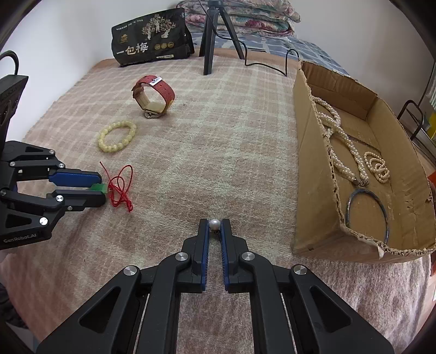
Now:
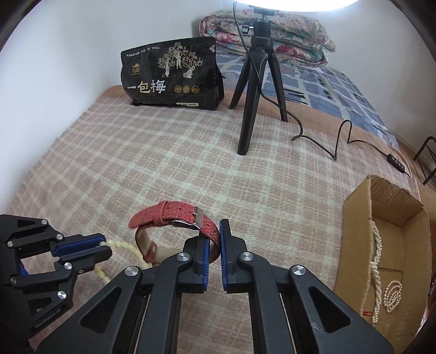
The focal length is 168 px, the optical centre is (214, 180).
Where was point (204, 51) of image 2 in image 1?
[176, 17]
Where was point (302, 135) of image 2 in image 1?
[255, 63]
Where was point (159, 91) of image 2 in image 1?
[142, 51]
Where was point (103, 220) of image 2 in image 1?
[97, 120]
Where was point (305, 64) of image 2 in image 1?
[273, 35]
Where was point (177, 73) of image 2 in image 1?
[156, 35]
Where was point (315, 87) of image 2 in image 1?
[278, 48]
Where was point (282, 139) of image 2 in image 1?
[238, 65]
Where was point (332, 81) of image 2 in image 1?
[299, 46]
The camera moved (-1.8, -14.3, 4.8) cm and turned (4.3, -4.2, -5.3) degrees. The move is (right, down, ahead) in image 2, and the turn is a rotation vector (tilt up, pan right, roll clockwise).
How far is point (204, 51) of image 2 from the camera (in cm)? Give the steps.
Same point in image 1: (176, 17)
Lens distortion: too large to triangulate
Estimated depth ≈ 22.6 cm
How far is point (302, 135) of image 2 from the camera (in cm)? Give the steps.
Same point in image 1: (255, 63)
Lens distortion: too large to triangulate
Estimated depth ≈ 25.2 cm
